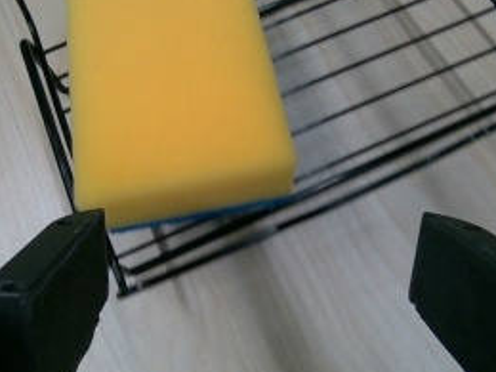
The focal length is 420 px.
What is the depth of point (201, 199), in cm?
13.4
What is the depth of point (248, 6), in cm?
14.9
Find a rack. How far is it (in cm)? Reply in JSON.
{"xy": [372, 134], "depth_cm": 19.9}
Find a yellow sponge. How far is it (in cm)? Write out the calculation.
Pixel: (184, 151)
Endpoints: (71, 101), (277, 93)
Size in pixels = √((277 - 71)² + (101 - 93)²) = 206 px
True size ≈ 7.0 cm
Depth = focal length · true size / size in pixels = 420 · 7.0 / 206 = 14.3 cm
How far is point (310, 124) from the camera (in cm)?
20.1
